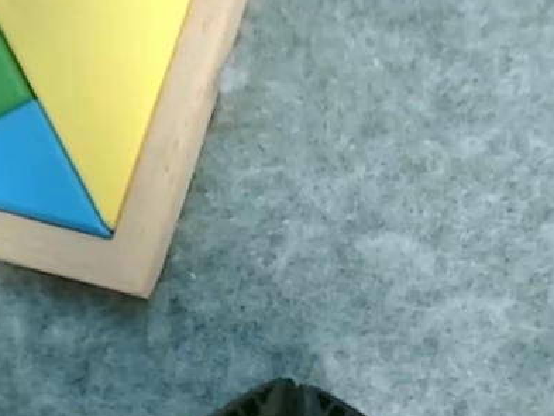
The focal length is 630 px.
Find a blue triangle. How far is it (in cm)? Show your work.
Location: (11, 165)
Edge pixels: (1, 210), (30, 101)
Size in pixels = √((30 − 1)² + (210 − 101)²) = 113 px
True size ≈ 2.3 cm
Distance = focal length × true size / size in pixels = 630 × 2.3 / 113 = 12.8 cm
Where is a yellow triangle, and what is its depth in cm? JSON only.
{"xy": [89, 10], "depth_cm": 13.3}
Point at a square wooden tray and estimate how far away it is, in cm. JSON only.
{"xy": [127, 262], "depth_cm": 12.7}
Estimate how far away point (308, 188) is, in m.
0.14
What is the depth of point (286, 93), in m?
0.14
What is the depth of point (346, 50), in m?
0.14
